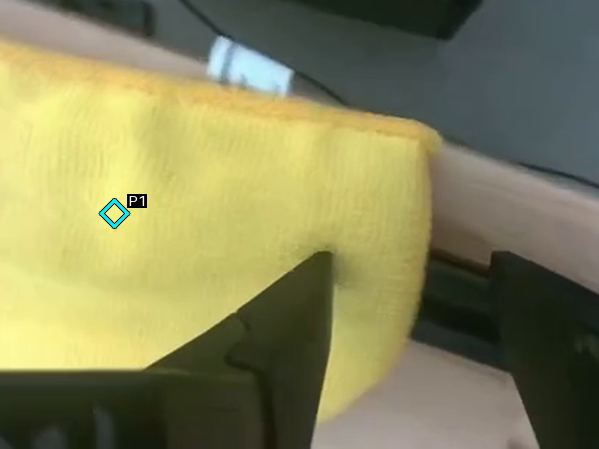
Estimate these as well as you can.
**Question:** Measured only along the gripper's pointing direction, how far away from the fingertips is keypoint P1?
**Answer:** 1.1 cm

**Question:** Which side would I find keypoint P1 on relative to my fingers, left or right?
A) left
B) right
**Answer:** A)

